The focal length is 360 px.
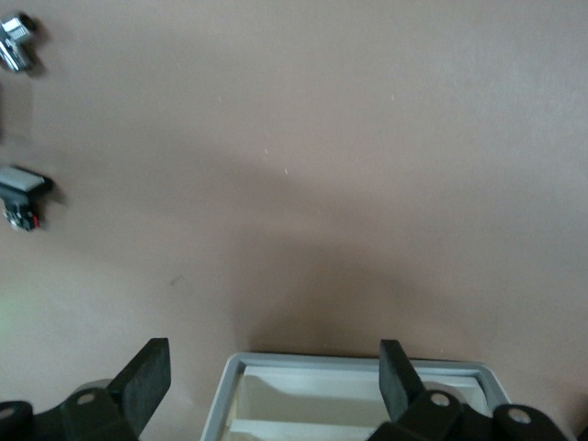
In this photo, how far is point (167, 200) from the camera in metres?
0.352

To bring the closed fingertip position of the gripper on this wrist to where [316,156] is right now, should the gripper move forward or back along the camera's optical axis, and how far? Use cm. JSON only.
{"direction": "forward", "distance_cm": 15.3}

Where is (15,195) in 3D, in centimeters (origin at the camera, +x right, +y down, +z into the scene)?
(-26.7, -2.8, 33.5)

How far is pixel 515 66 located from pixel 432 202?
0.122 metres

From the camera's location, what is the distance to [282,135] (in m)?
0.314

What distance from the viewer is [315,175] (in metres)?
0.324

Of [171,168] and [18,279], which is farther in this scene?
[18,279]

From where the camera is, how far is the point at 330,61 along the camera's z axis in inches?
11.26

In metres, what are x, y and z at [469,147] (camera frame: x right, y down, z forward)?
(0.145, -0.065, 0.299)

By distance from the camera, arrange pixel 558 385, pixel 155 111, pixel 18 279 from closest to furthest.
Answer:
1. pixel 155 111
2. pixel 558 385
3. pixel 18 279

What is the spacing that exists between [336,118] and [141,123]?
17.7 centimetres

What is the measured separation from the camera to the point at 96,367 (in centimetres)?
45.8

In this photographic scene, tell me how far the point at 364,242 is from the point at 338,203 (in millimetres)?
47

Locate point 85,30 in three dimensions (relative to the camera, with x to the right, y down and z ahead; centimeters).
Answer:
(-17.8, -16.4, 29.8)

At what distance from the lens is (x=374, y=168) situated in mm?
316

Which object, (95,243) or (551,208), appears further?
(95,243)

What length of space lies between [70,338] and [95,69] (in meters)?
0.327

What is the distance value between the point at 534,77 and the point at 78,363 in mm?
583

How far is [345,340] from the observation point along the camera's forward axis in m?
0.394

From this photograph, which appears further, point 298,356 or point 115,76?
point 298,356

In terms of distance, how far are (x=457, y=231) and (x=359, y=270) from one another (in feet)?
0.327

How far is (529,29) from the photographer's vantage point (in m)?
0.262

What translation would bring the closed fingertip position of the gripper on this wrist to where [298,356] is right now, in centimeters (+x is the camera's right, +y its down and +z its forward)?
(1.2, 8.7, 23.7)

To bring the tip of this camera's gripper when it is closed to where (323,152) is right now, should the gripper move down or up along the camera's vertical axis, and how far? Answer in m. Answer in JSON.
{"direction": "up", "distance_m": 0.126}

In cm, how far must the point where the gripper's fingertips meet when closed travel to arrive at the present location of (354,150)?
20.4

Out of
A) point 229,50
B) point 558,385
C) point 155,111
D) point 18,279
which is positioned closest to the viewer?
point 229,50

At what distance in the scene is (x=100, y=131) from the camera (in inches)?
13.08
